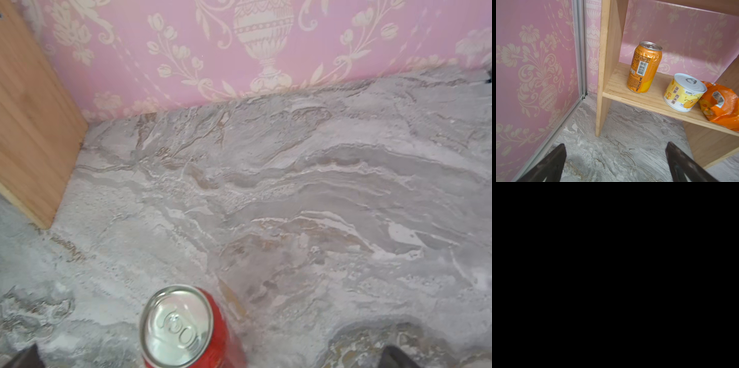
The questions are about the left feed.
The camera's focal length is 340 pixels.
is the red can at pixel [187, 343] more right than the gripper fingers nope
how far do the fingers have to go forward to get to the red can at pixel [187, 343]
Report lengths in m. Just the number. 0.093
